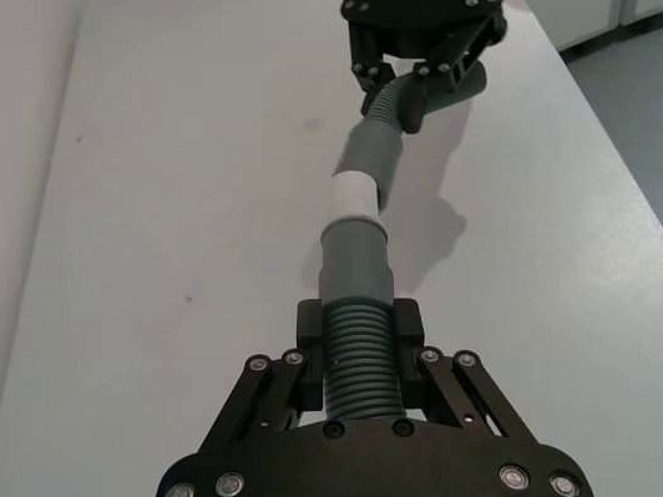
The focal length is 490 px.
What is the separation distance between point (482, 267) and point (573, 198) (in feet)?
0.275

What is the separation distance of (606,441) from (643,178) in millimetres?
1155

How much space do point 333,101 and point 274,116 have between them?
6.0 cm

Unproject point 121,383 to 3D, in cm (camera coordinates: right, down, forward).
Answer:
(-15.3, 9.8, 35.7)

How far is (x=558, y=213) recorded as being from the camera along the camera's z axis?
1.117 ft

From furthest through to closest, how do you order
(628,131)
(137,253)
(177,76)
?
1. (628,131)
2. (177,76)
3. (137,253)

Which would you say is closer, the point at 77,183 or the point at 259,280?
the point at 259,280

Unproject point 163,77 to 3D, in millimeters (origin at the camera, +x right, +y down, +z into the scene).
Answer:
(-198, -201, 584)

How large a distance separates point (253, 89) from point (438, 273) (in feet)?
0.994

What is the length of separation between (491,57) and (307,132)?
0.183 meters

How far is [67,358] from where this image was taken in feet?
1.251

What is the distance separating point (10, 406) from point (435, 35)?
0.388 meters

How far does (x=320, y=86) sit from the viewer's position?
0.495 metres

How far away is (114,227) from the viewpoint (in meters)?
0.460

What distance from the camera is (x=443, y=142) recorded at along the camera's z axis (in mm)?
406

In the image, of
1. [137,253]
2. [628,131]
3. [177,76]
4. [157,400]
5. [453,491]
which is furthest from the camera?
[628,131]

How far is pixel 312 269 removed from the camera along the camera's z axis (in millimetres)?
376

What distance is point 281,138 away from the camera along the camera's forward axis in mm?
467

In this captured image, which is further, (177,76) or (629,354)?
(177,76)

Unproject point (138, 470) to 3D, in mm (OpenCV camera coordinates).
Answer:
(-124, 143, 313)

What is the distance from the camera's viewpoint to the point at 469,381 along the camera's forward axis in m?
0.148

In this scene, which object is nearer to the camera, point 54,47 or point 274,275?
point 274,275

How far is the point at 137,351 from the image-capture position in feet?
1.215
